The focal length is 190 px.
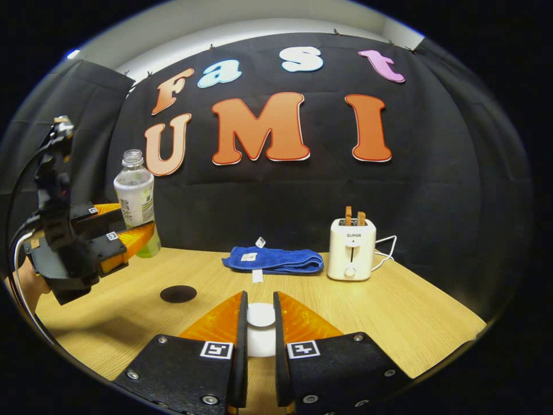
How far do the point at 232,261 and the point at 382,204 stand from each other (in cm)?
56.0

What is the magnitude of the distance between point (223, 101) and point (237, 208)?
517 millimetres

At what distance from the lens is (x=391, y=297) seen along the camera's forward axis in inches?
11.94

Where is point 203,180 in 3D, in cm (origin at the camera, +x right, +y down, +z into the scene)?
(-28.8, -12.2, 67.9)

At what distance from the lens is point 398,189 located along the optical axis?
0.549 metres

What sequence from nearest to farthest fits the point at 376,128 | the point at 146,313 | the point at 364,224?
the point at 146,313, the point at 364,224, the point at 376,128

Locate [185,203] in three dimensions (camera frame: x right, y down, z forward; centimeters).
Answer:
(-37.9, -2.0, 70.4)

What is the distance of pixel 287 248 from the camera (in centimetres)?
66.7

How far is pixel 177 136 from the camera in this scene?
0.664m

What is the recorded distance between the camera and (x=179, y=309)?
0.952 feet

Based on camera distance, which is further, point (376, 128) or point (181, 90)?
point (181, 90)

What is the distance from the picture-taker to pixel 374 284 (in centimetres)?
38.0

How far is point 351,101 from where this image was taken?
20.73 inches

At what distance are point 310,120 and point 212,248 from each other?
684 mm

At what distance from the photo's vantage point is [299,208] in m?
0.636

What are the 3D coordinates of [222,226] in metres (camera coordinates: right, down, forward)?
(-0.213, 0.086, 0.696)

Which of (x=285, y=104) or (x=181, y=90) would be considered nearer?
(x=285, y=104)

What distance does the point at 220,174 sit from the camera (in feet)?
2.184

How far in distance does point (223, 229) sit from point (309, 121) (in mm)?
562

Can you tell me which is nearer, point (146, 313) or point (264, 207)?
point (146, 313)

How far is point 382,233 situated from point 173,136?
0.965 meters

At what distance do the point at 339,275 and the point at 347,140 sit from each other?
481 millimetres

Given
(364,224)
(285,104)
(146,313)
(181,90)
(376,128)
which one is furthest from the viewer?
(181,90)
